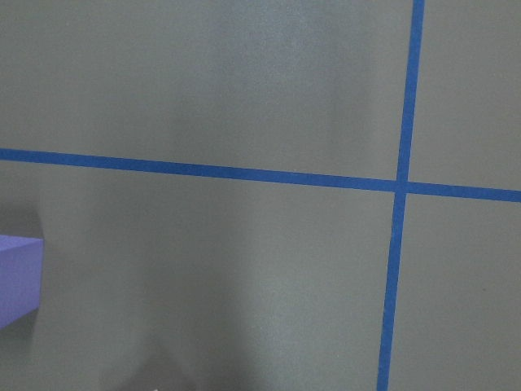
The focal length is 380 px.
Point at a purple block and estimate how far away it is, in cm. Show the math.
Location: (20, 252)
Edges: (21, 237), (21, 316)
Span in the image = 316 − 237 = 79 px
Real span ≈ 6.5 cm
Depth = focal length × real span / span in the image = 380 × 6.5 / 79 = 31.3 cm
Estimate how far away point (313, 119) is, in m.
0.327
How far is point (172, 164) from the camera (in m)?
0.329
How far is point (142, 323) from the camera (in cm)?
33.2
